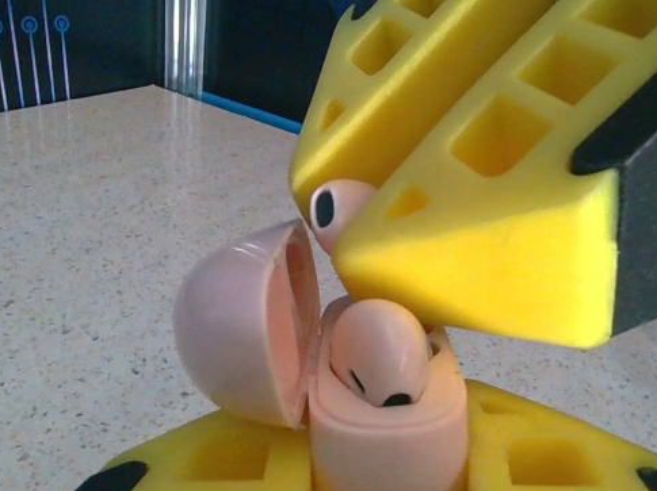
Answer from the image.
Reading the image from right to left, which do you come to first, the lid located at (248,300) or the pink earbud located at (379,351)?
the pink earbud

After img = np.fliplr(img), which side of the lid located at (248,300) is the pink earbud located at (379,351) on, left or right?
left

